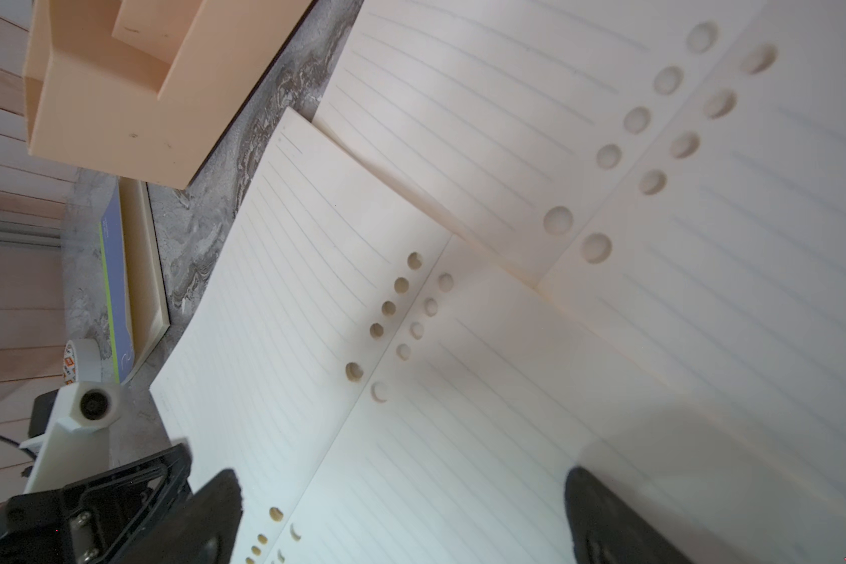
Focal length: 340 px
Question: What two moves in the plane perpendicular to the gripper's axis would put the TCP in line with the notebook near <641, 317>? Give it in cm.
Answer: Right by 6.1cm; up by 4.4cm.

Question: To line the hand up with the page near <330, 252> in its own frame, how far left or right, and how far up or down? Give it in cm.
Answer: Left by 3.6cm; up by 3.7cm.

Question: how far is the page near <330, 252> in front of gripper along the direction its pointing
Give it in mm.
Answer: Around 82mm.

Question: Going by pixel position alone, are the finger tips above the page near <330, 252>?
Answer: No.

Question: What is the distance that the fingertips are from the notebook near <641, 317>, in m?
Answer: Around 0.077m.

